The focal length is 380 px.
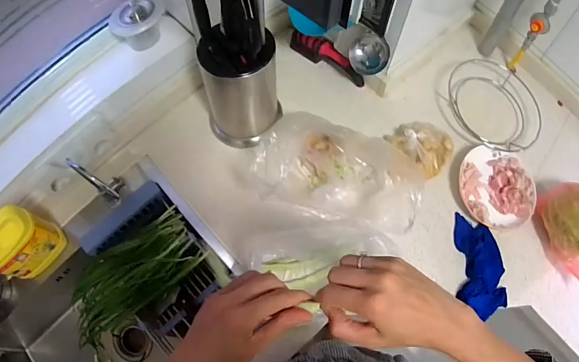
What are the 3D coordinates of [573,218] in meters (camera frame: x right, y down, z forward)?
(0.574, 0.082, 0.611)

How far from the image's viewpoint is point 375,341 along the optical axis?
30.8 cm

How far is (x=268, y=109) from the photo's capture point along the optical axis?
76.3cm

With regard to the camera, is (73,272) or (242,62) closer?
(242,62)

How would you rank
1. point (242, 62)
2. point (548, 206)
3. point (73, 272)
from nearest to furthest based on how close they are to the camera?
point (242, 62) < point (548, 206) < point (73, 272)

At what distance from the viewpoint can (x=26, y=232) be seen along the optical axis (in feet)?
1.820

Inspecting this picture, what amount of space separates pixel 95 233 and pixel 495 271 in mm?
848

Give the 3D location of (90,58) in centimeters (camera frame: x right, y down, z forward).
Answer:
(-43.0, -25.8, 70.3)

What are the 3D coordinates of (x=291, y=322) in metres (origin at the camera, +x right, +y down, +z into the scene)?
(0.001, 0.128, 0.328)

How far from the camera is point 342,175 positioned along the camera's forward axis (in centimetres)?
71.2

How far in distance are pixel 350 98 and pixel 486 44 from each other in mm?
460

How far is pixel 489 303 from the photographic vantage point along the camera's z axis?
65.6cm

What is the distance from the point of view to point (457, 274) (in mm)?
696

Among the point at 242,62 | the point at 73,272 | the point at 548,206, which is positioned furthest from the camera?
the point at 73,272

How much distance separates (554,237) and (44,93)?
1.134m

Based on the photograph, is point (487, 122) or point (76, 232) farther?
point (487, 122)

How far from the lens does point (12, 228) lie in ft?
1.752

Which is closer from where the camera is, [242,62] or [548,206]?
[242,62]

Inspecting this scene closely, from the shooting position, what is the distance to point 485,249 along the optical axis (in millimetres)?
687

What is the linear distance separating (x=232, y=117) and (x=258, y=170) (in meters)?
0.185

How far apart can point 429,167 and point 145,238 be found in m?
0.611

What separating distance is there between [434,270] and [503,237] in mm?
181

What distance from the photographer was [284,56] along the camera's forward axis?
905mm
